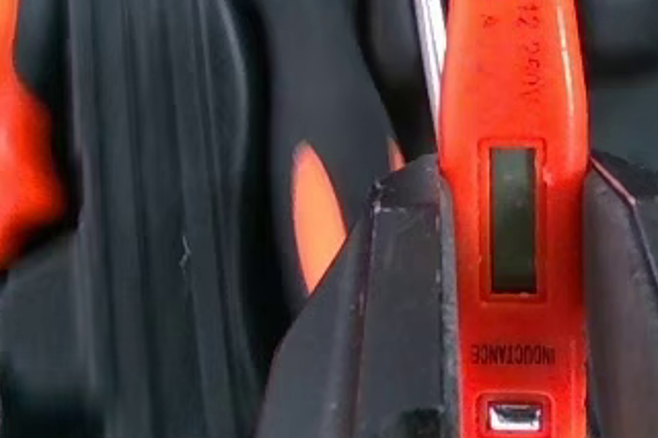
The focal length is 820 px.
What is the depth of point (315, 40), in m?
0.134
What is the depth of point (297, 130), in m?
0.129
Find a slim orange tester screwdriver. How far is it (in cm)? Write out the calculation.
Location: (513, 116)
Endpoints: (439, 129), (589, 129)
Apparent span = 589 - 439 = 150 px
Real span ≈ 1.6 cm
Distance from the camera = focal length · real span / apparent span = 820 · 1.6 / 150 = 8.7 cm
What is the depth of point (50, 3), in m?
0.126
